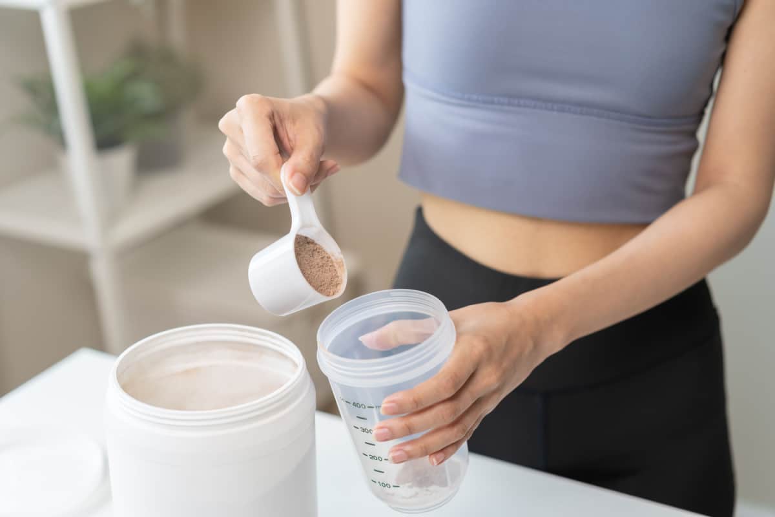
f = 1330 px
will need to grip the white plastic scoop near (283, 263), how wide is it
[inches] About 2.6 in.
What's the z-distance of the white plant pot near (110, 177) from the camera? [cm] About 172.9 cm.
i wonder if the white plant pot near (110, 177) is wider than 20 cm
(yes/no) No.
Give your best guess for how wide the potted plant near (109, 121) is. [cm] About 16.5 cm.
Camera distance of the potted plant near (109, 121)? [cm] About 171.5 cm.
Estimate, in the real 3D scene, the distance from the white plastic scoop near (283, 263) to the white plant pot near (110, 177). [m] About 0.834 m.
